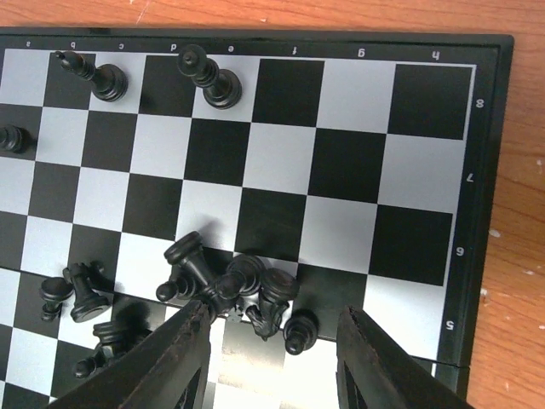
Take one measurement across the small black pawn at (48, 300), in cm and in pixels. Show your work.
True size ≈ 2.3 cm
Endpoints: (41, 315), (62, 278)
Size in pixels = √((62 − 41)² + (315 − 278)²) = 43 px
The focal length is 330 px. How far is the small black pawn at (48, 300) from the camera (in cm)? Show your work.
Distance from the camera = focal length × true size / size in pixels = 330 × 2.3 / 43 = 17.7 cm
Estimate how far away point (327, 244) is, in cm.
15.2
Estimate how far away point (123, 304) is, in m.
0.174
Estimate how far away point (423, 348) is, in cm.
14.3
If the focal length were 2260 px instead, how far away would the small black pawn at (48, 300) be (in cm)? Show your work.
Distance from the camera = focal length × true size / size in pixels = 2260 × 2.3 / 43 = 120.9 cm
